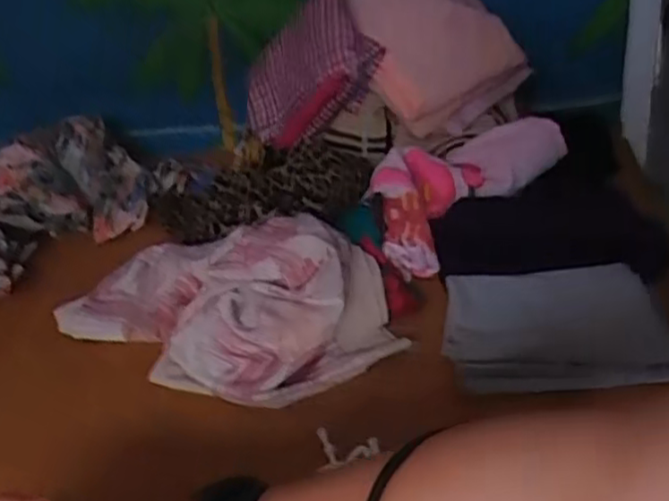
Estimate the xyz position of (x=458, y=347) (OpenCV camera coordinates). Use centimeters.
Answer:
(10.0, 7.9, 57.3)

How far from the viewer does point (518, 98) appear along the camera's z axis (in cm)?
93.4

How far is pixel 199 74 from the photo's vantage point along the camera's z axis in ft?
3.174

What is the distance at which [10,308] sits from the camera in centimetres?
77.2

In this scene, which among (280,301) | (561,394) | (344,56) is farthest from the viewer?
(344,56)

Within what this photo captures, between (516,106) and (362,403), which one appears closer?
(362,403)

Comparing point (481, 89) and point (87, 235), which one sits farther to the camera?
point (87, 235)

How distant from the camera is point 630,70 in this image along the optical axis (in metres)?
1.056

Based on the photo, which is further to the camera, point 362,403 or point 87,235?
point 87,235

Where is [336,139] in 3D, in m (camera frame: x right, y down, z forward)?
(0.002, -0.127, 0.816)

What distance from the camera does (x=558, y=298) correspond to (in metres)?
0.659

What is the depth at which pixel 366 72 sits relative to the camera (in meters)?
0.729

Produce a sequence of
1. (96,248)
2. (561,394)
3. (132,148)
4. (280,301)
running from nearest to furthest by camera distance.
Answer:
(561,394)
(280,301)
(96,248)
(132,148)

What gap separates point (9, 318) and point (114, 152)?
0.919ft

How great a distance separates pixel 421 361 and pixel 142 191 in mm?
453

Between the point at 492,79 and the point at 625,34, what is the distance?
0.300m

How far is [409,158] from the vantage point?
73.0cm

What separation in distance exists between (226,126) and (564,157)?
47.9 cm

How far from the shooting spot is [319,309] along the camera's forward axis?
61.4cm

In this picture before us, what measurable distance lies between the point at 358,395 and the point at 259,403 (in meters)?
0.081

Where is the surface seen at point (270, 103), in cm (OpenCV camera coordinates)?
(-7.3, -16.9, 82.3)

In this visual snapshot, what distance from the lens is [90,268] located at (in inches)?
34.29

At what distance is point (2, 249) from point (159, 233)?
0.549 feet
